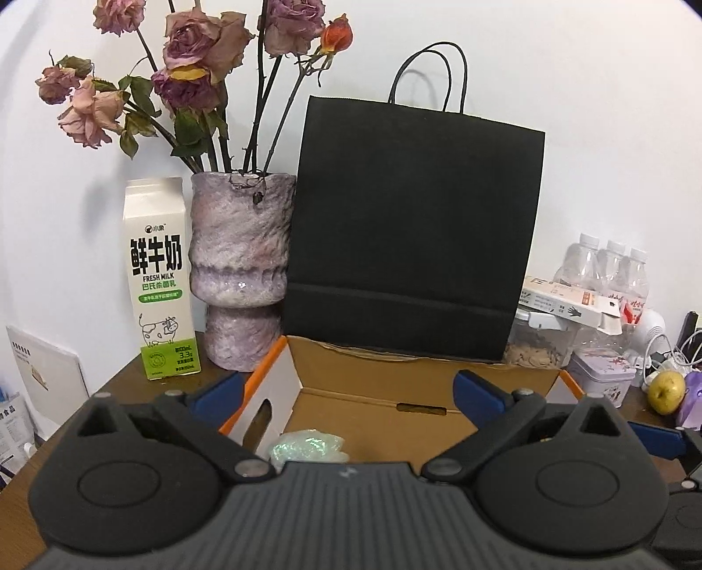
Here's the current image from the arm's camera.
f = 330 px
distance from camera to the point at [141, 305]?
31.3 cm
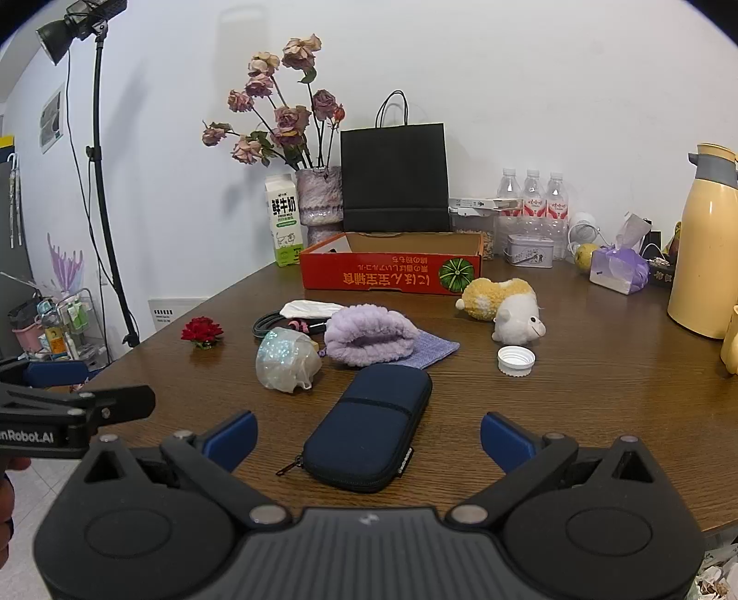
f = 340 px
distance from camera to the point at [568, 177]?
71.8 cm
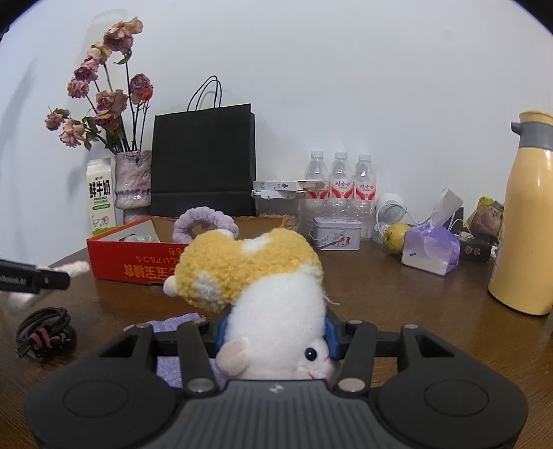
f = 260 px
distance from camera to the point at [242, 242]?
15.9 cm
